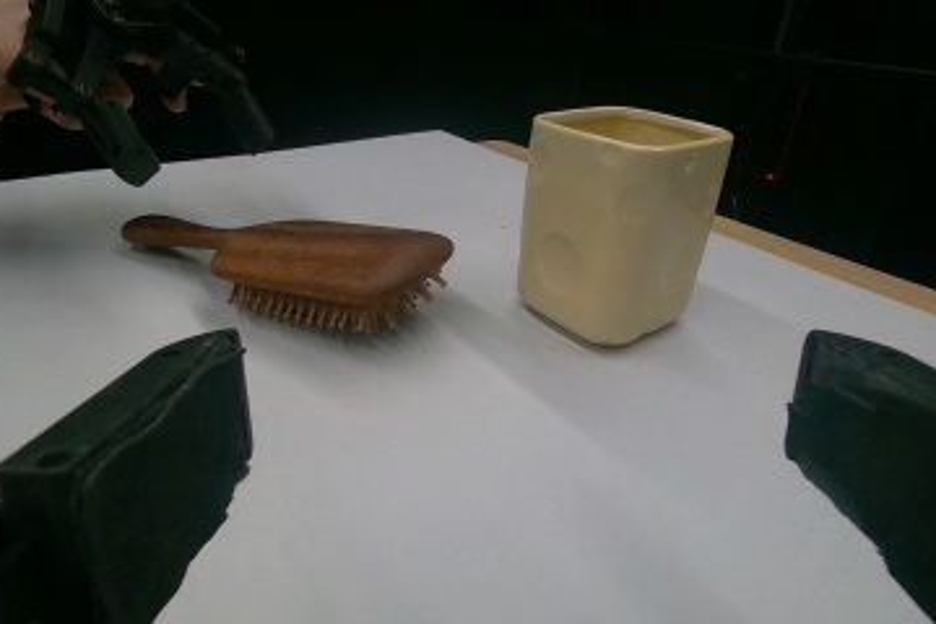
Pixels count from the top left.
true width of the cup at 625,162 = 95 millimeters
viewer distance to the brush at 339,276 = 271 millimeters
depth to the cup at 625,162 = 250 millimeters
point-to-point distance the cup at 625,162–the brush at 339,276 = 142 millimeters
